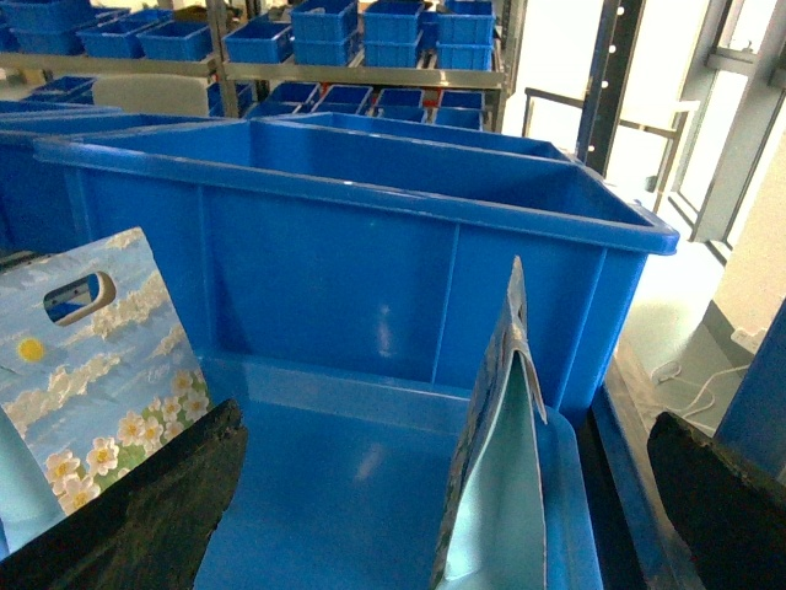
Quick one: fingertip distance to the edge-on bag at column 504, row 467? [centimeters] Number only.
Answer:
12.1
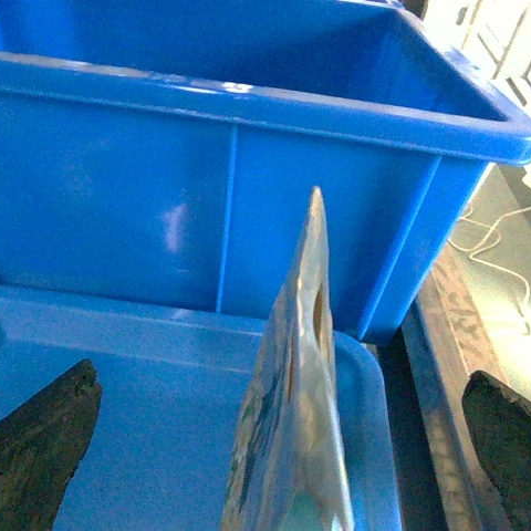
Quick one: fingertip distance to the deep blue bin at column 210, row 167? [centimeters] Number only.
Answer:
14.7
